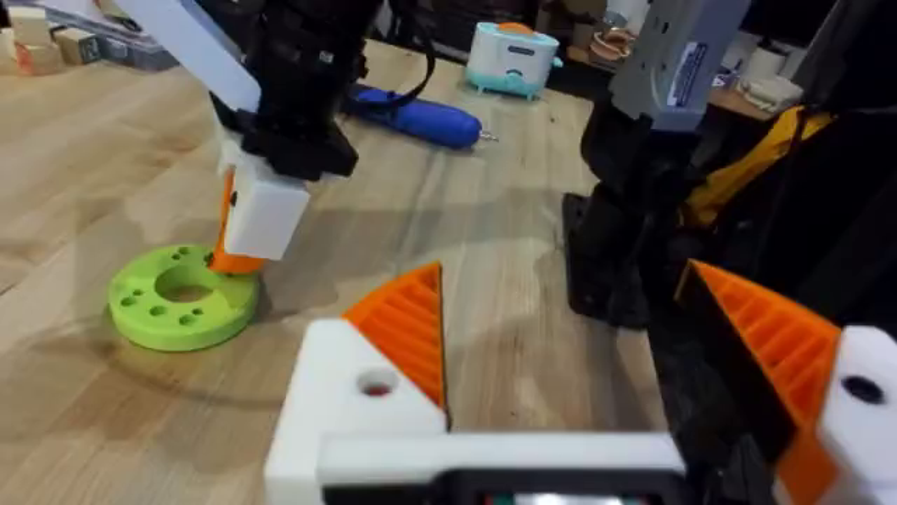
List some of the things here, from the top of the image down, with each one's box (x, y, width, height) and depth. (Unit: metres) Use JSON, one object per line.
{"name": "light blue toy toaster", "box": [465, 22, 97, 78], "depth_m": 0.784}
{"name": "wooden block", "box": [55, 28, 46, 38], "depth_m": 0.571}
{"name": "wooden block", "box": [15, 42, 48, 34], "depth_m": 0.535}
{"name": "blue screwdriver", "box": [343, 84, 155, 65], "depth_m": 0.604}
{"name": "green plastic ring", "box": [108, 245, 151, 107], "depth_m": 0.343}

